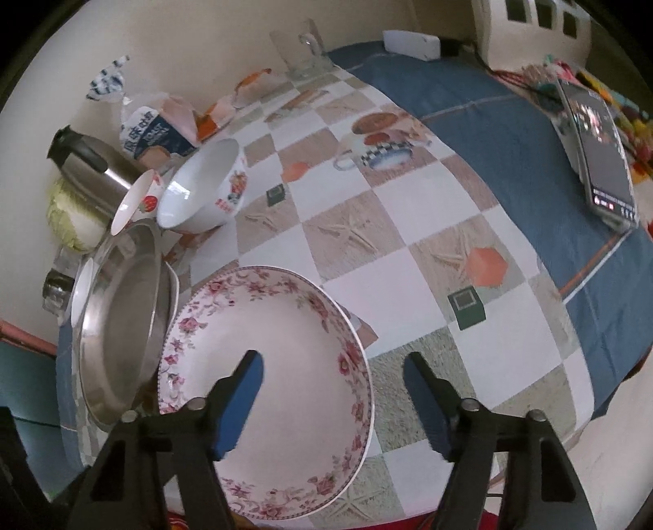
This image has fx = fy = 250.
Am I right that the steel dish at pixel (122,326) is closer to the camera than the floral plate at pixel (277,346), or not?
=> no
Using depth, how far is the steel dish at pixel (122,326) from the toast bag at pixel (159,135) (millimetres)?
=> 326
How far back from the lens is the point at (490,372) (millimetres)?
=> 123
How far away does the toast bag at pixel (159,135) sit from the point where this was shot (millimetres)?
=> 298
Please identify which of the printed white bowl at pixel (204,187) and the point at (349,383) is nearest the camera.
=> point at (349,383)
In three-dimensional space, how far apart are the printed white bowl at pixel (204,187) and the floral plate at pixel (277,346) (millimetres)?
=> 197
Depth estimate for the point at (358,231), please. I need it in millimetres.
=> 185
